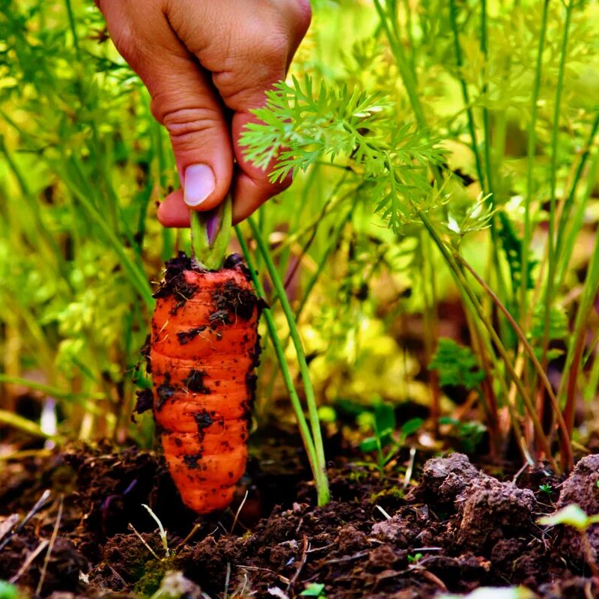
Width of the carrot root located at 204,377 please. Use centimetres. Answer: 4.3 cm
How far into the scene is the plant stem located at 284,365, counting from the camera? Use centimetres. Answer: 48.4 cm
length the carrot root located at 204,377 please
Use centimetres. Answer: 10.1 cm
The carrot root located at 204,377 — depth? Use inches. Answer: 19.3 in
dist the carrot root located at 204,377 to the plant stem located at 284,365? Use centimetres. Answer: 3.3 cm
